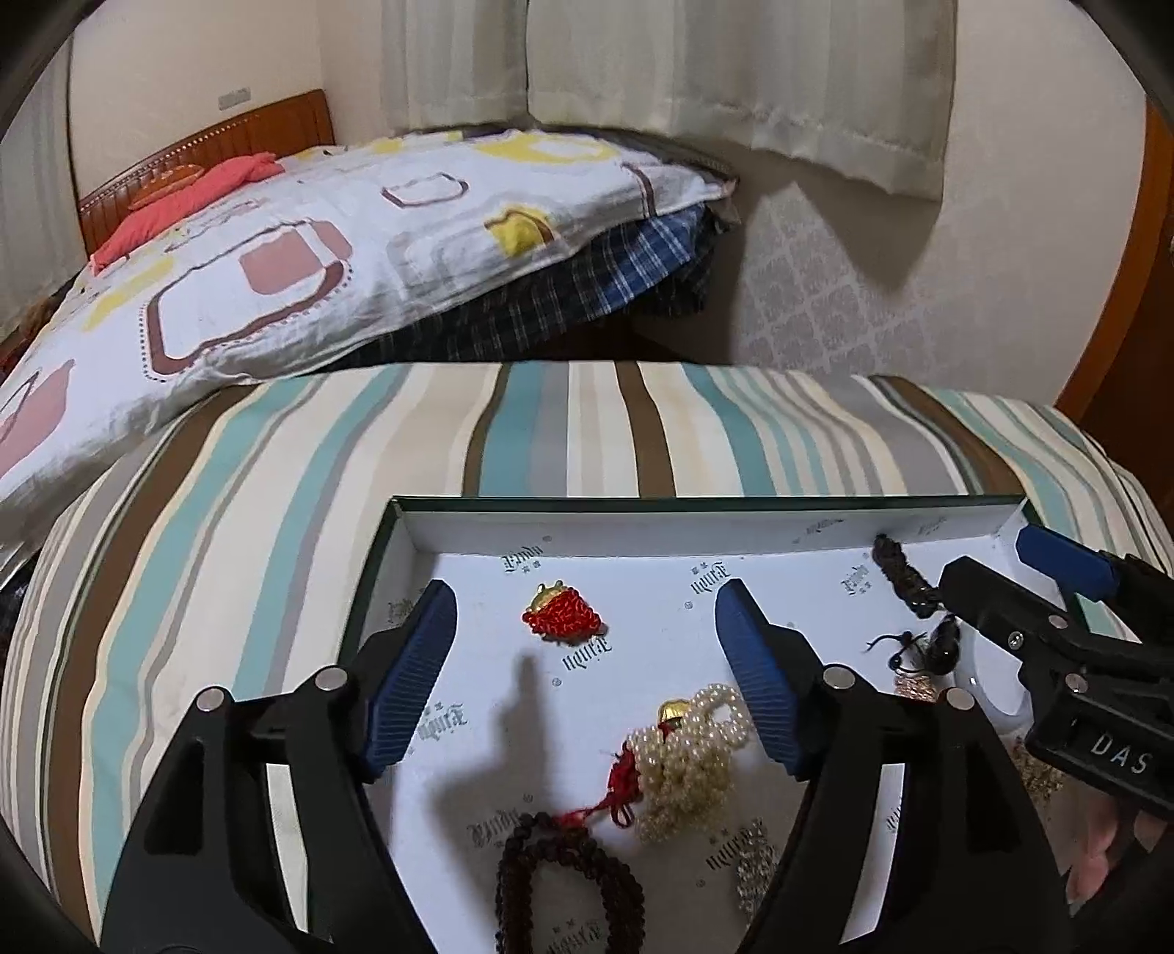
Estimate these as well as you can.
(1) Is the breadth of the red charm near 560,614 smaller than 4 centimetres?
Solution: Yep.
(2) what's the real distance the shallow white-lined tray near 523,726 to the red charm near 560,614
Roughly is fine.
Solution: 4 centimetres.
